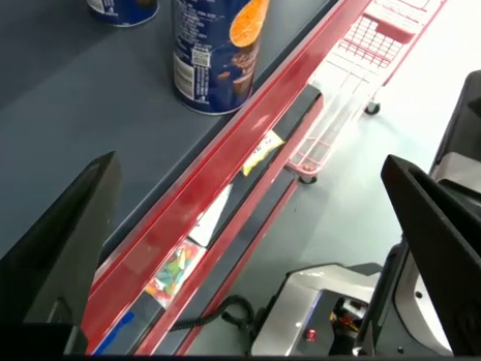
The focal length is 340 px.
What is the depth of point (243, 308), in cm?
105.8
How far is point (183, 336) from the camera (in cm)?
93.2
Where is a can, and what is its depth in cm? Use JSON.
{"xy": [218, 14], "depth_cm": 20.1}
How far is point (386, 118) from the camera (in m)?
1.636
